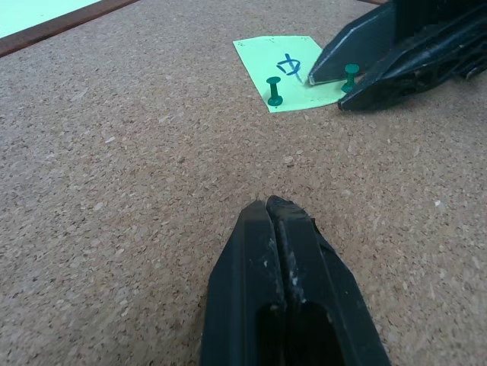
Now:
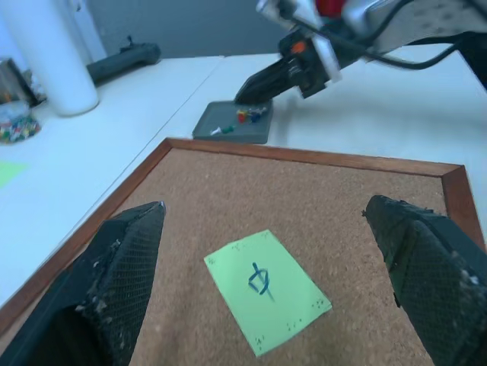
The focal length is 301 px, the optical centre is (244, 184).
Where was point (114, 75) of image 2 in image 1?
out of view
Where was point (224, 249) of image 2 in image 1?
[255, 40]
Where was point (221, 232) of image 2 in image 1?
[254, 29]
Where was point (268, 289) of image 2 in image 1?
[297, 73]
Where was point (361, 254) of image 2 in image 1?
hidden
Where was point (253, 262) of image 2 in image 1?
[286, 53]
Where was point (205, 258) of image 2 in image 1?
[235, 42]
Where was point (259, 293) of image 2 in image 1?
[286, 73]
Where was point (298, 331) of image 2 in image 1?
[321, 105]
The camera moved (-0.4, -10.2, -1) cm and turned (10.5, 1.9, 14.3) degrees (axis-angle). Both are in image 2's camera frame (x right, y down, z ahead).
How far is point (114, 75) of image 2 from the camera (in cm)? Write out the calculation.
Same point in image 1: out of view, so can't triangulate
Depth: about 60.6 cm
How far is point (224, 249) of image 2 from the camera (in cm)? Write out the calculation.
Same point in image 1: (255, 40)
Lens distortion: small
Corrected for the turn = (255, 40) rotated by (-10.5, -1.9, -14.3) degrees = (218, 105)
Shift in y = 105 - 249 = -144 px
Pixels from centre = 105 - 184 = -79 px
Depth = (focal length * move down - pixels from centre * move ahead) / shift = (301 * (-10.2) - (-79) * (-1)) / (-144) = (-3070.2 - 79) / (-144) = -3149.2 / (-144) = 21.9 cm
